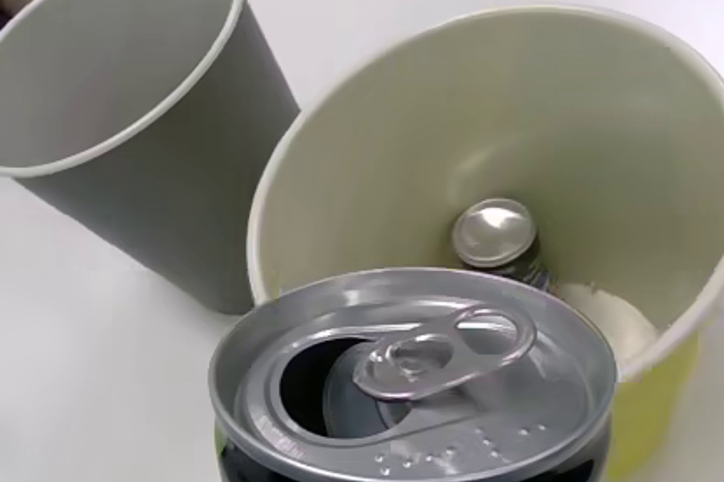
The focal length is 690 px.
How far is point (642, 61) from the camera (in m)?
0.300
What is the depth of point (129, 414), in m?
0.553
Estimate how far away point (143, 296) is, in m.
0.620
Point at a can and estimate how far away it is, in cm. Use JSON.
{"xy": [505, 238], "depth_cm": 40.0}
